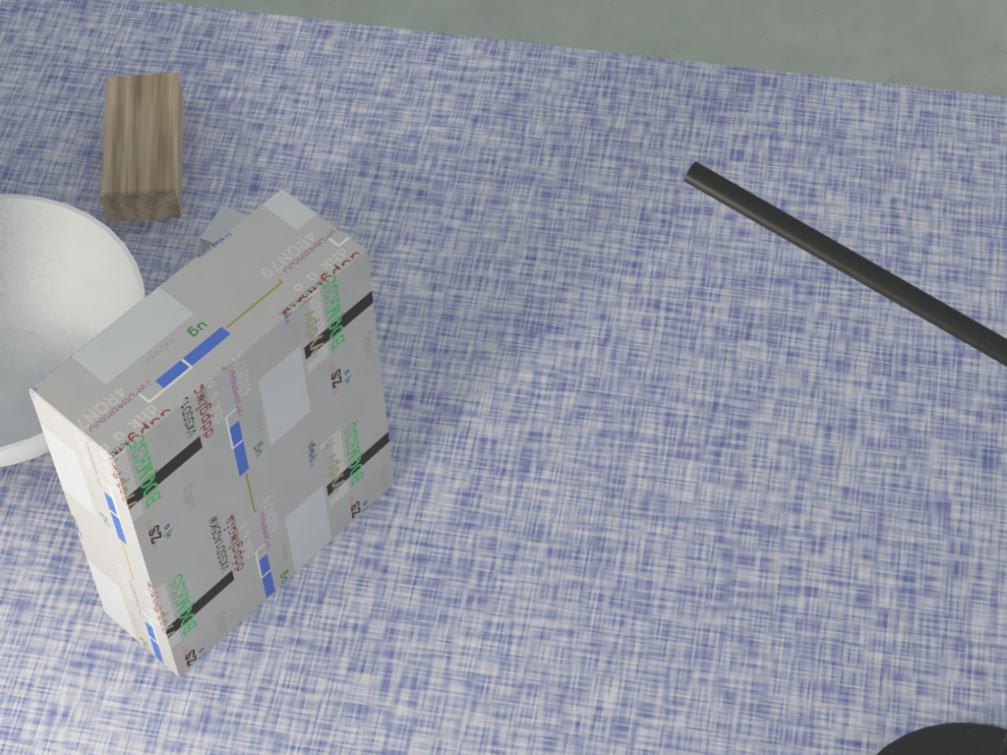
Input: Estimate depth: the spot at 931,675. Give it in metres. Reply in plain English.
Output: From where the picture was taken, the spot at 931,675 is about 1.167 m away.
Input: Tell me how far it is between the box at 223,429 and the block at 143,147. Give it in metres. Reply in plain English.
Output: The distance separating the box at 223,429 and the block at 143,147 is roughly 0.353 m.
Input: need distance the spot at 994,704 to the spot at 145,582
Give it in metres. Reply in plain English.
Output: The vector from the spot at 994,704 to the spot at 145,582 has a length of 0.448 m.
